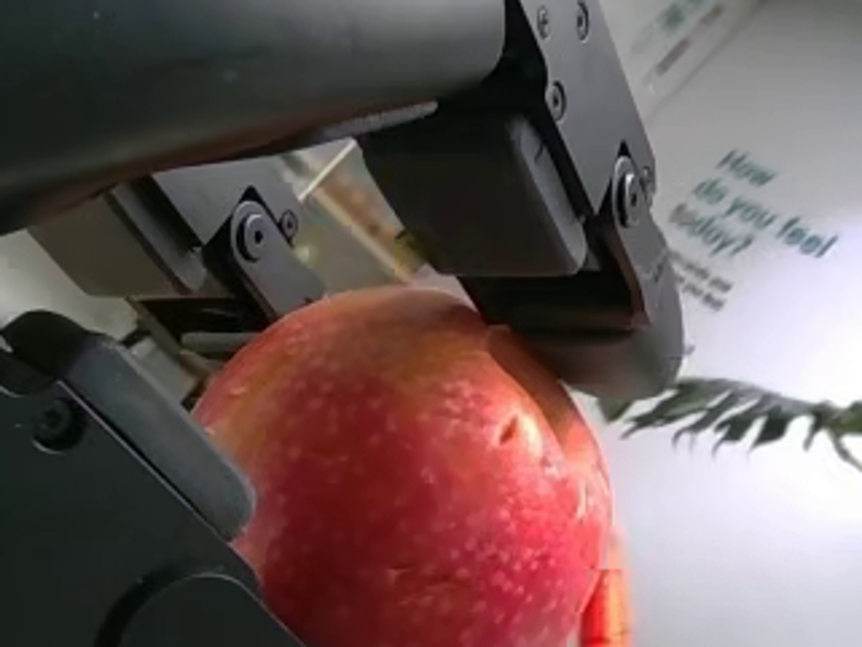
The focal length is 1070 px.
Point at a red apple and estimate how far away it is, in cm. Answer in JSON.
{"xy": [422, 540], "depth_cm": 13.9}
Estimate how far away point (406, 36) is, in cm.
8.8
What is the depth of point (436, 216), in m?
0.143
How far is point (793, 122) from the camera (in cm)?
373.6
